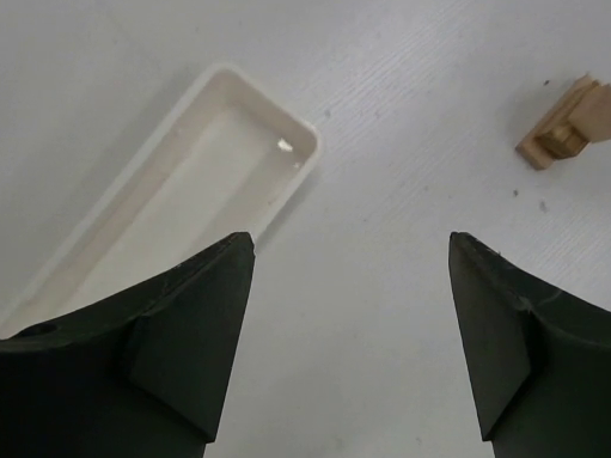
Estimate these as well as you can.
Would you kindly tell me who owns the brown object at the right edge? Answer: I'm sorry, but I can't tell from the photo who owns it.
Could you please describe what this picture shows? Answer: It shows two dark gripper fingers above a pale surface, with a shallow, white rectangular tray on the left and a small brown, blocky object at the upper right.
how far do the fingers have to go forward to get to the white tray at (219,78)
I need it in centimeters. Answer: approximately 18.4 cm
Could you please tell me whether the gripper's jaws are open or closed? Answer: They are open.
